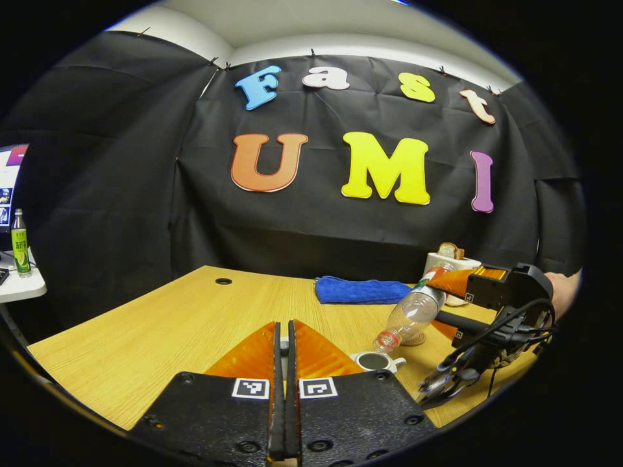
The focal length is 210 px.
Compute the norm of the vector from the spot at pixel (x=246, y=258) to the spot at pixel (x=260, y=141). I need it in centimetres.
Around 52.8 cm, point to point.
Compute the norm of the vector from the spot at pixel (x=222, y=148) to the spot at pixel (x=279, y=176). I need it in centimetres.
Around 29.8 cm, point to point.
Compute the norm of the vector from the spot at pixel (x=447, y=176) to the spot at pixel (x=117, y=173). I need it in centimetres.
Around 119.2 cm, point to point.
What's the camera's distance to the spot at pixel (x=246, y=258)? I need it in centimetres.
Its depth is about 71.2 cm.
does the camera sit more than 30 cm from the spot at pixel (x=222, y=148)
Reply YES or NO.
YES
Checking: how far is the spot at pixel (x=402, y=284) from my camera right now? I need it in centimetres.
61.8 cm.
